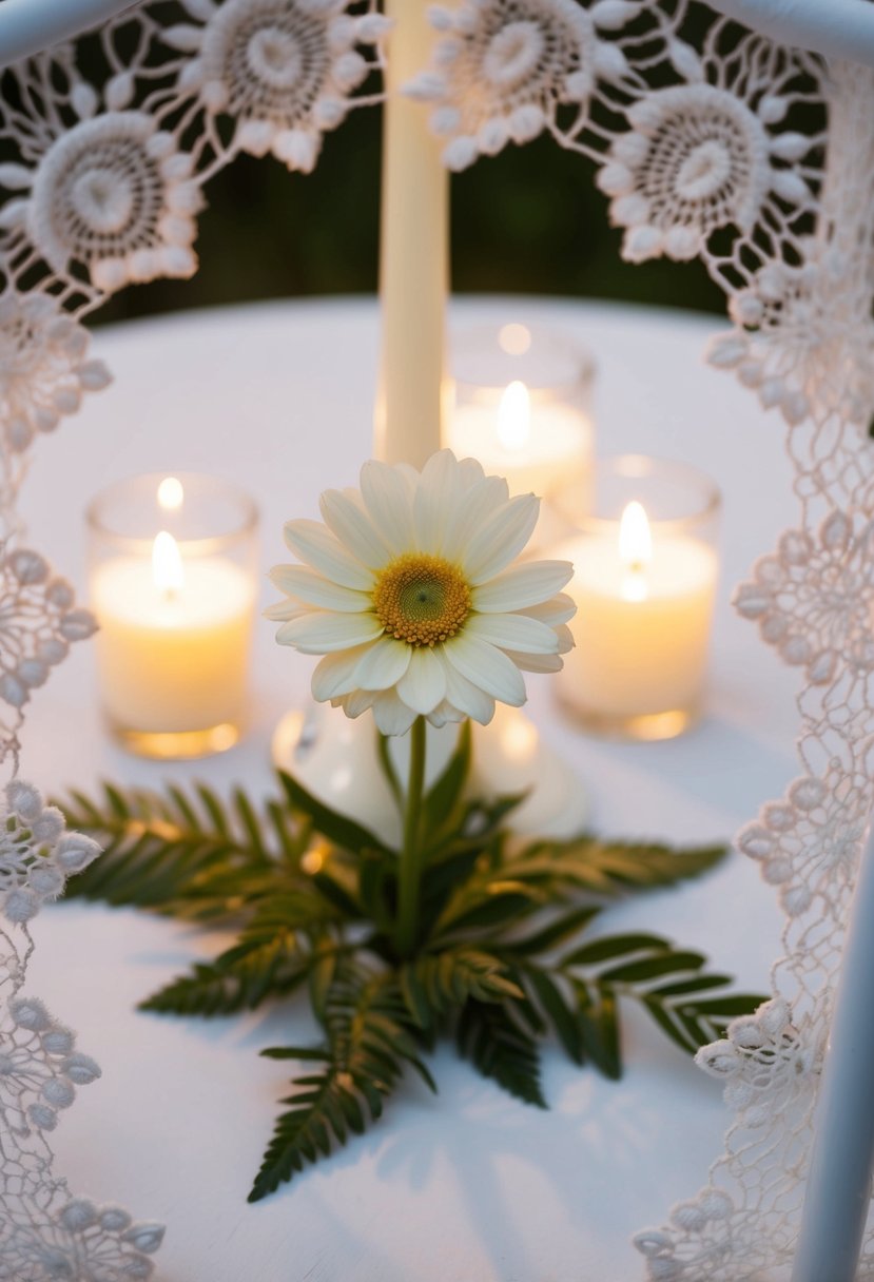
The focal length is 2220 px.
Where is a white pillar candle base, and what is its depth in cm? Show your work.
Pixel: (494, 768)
Edge pixels: (272, 750), (584, 789)
Apparent size = sqrt((584 - 272)**2 + (789 - 750)**2) = 314 px
Actual size ~ 8.3 cm
Depth = focal length * actual size / apparent size = 2220 * 8.3 / 314 = 58.7 cm
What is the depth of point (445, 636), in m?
0.436
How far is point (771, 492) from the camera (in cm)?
74.5
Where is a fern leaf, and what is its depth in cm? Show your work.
Pixel: (344, 1075)
Edge pixels: (259, 1199), (392, 981)
Apparent size = sqrt((392 - 259)**2 + (1199 - 981)**2) = 255 px
Actual size ~ 5.7 cm
Depth = focal length * actual size / apparent size = 2220 * 5.7 / 255 = 49.6 cm
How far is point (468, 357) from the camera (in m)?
0.736
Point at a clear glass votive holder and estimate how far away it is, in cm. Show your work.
Pixel: (641, 599)
Edge pixels: (628, 737), (656, 461)
Apparent size = sqrt((656 - 628)**2 + (737 - 461)**2) = 277 px
Actual size ~ 7.9 cm
Depth = focal length * actual size / apparent size = 2220 * 7.9 / 277 = 63.3 cm
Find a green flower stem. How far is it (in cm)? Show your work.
Pixel: (411, 845)
Edge pixels: (404, 955), (420, 717)
Apparent size = sqrt((420 - 404)**2 + (955 - 717)**2) = 239 px
Actual size ~ 5.4 cm
Depth = focal length * actual size / apparent size = 2220 * 5.4 / 239 = 50.2 cm
